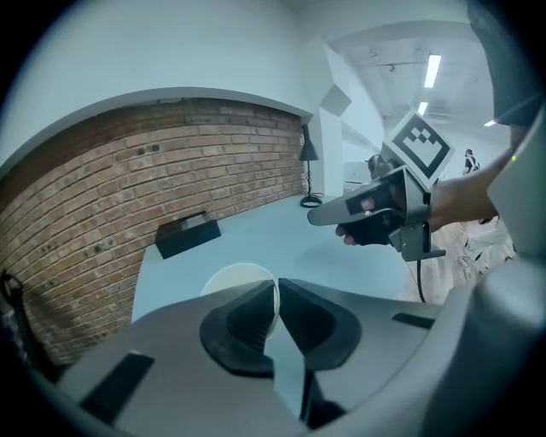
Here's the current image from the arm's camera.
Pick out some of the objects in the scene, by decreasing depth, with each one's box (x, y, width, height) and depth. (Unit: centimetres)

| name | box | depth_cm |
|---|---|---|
| black desk lamp | [299, 125, 23, 83] | 69.4 |
| black box | [155, 212, 66, 47] | 41.3 |

